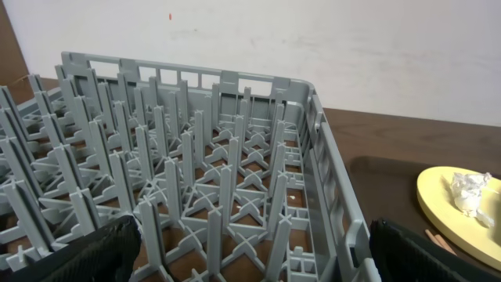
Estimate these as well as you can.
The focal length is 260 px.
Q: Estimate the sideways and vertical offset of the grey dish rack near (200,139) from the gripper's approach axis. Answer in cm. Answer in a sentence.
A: Aligning the claw with the grey dish rack near (200,139) in gripper coordinates takes 7.1 cm left and 8.1 cm down.
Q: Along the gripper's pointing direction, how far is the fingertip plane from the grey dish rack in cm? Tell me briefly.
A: Roughly 24.7 cm.
